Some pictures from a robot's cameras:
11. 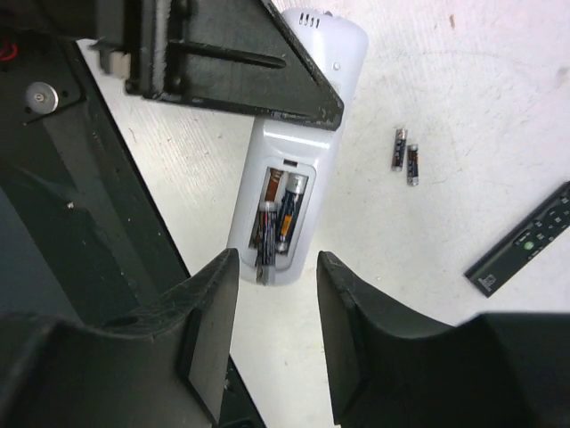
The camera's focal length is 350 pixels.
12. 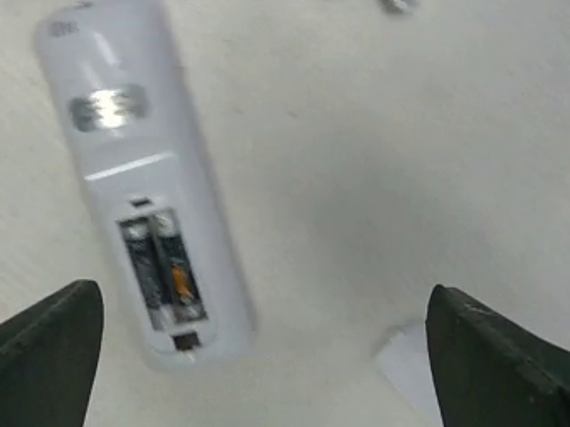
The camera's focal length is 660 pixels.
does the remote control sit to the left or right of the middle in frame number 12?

left

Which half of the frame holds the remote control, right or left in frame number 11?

right

